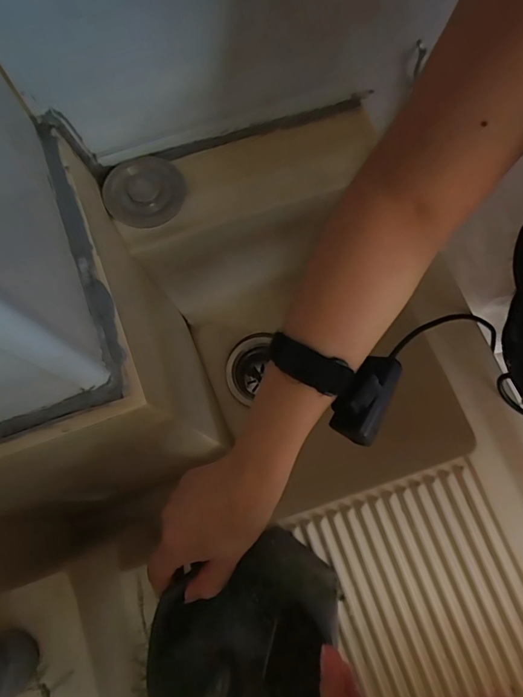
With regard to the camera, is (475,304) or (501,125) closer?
(501,125)

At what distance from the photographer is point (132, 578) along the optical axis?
1.580ft

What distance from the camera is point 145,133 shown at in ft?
1.497

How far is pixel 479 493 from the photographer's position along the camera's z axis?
416 mm

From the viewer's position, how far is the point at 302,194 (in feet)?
1.635

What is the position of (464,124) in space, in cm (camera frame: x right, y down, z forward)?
(10.9, -12.1, 23.9)

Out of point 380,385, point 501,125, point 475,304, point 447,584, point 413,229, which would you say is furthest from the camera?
point 475,304

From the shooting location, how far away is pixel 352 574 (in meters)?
0.431

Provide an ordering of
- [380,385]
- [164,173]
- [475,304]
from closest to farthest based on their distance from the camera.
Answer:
1. [380,385]
2. [164,173]
3. [475,304]

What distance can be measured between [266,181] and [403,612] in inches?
18.08

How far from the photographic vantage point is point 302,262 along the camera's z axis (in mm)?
631

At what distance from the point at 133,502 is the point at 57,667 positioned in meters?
0.228

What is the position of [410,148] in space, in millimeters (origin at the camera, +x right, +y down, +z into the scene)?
(89, -119, 264)

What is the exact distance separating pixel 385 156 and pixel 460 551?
0.355 meters

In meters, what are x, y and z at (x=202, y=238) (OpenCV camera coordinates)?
(-0.066, -0.124, 0.500)

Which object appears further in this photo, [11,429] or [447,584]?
[447,584]

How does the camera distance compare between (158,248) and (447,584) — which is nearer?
(447,584)

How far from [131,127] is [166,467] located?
37.5 centimetres

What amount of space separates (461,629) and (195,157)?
54.3 centimetres

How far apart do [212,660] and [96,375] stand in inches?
9.39

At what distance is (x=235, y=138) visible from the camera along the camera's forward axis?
49.4 centimetres

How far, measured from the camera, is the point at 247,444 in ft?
1.062

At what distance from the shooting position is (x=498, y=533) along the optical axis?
404mm
